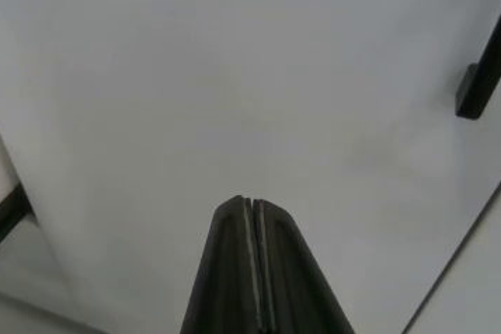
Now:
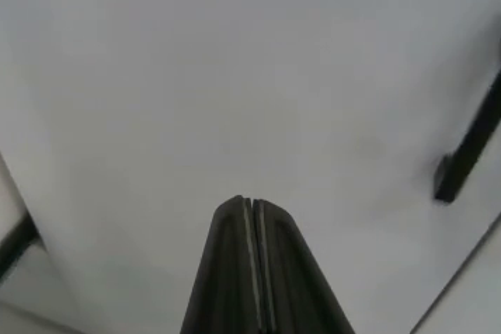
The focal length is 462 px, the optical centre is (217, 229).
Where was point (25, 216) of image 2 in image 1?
[18, 187]
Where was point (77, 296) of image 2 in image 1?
[73, 279]
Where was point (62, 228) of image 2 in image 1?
[56, 196]
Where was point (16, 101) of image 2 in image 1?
[5, 44]
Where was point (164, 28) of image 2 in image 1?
out of view
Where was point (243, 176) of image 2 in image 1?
[248, 114]
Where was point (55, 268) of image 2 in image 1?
[49, 247]
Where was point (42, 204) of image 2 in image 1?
[35, 169]
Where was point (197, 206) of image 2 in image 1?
[198, 157]
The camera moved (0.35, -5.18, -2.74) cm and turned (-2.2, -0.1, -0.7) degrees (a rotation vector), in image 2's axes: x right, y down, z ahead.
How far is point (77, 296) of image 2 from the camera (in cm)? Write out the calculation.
In image 1: (73, 279)
Lens distortion: small
Without the rotation = (73, 279) rotated by (2.2, 0.1, 0.7) degrees = (74, 259)
Disparity in y = 259 - 296 = -37 px
Pixels from centre = 259 - 229 = 30 px
Depth = (focal length * move down - pixels from centre * move ahead) / disparity = (462 * (-5.18) - 30 * (-2.74)) / (-37) = (-2393.16 - (-82.2)) / (-37) = -2310.96 / (-37) = 62.5 cm
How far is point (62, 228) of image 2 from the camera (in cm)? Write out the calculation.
In image 1: (56, 196)
Lens distortion: small
Without the rotation = (56, 196) rotated by (2.2, 0.1, 0.7) degrees = (57, 176)
Disparity in y = 176 - 228 = -52 px
Pixels from centre = 176 - 229 = -53 px
Depth = (focal length * move down - pixels from centre * move ahead) / disparity = (462 * (-5.18) - (-53) * (-2.74)) / (-52) = (-2393.16 - 145.22) / (-52) = -2538.38 / (-52) = 48.8 cm
